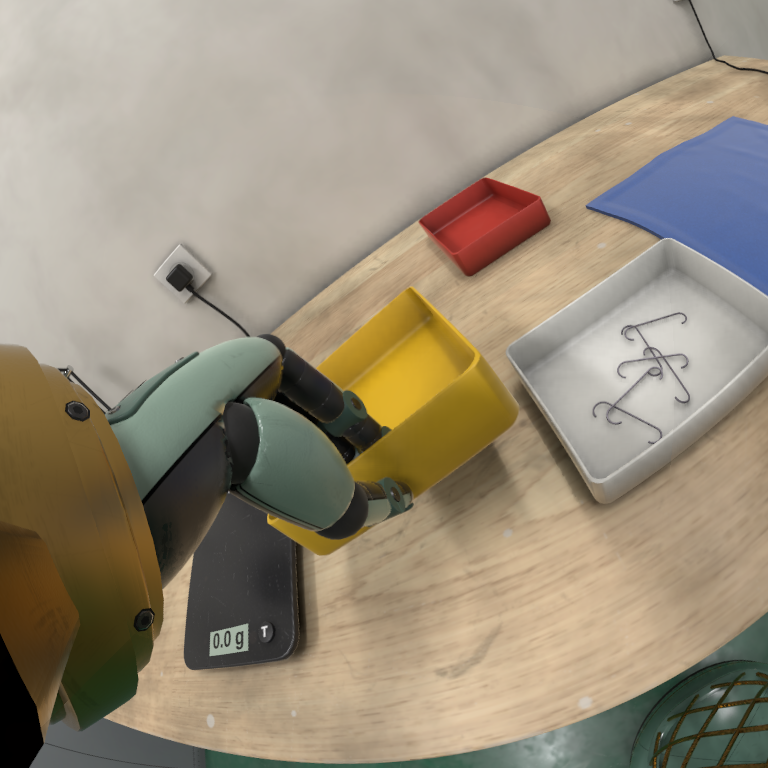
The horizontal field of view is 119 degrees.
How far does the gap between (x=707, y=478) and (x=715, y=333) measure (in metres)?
0.099

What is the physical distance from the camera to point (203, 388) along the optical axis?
0.236ft

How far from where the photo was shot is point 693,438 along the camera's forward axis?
147mm

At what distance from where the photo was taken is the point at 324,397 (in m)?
0.128

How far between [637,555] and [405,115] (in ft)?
2.049

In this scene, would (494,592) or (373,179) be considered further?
(373,179)

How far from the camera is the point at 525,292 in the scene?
31.6cm

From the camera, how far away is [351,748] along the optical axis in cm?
15.0

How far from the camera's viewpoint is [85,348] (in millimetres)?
621

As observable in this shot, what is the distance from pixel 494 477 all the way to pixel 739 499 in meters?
0.154

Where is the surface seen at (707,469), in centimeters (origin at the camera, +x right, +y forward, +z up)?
(17.3, 14.1, -4.6)

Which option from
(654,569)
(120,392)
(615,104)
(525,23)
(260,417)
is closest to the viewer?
(260,417)

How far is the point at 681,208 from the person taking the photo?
240mm

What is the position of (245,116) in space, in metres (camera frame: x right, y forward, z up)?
(-0.215, 0.442, 0.416)

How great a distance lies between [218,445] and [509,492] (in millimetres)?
193

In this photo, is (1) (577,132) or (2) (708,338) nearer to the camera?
(2) (708,338)

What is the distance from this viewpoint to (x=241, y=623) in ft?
0.811

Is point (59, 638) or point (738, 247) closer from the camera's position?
point (59, 638)

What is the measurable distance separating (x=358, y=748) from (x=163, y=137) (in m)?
0.763

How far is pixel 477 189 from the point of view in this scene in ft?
1.525

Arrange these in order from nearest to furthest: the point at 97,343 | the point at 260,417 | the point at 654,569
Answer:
the point at 260,417 → the point at 654,569 → the point at 97,343

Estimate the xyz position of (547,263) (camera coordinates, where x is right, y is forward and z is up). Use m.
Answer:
(0.158, 0.320, 0.116)

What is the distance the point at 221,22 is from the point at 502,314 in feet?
1.980
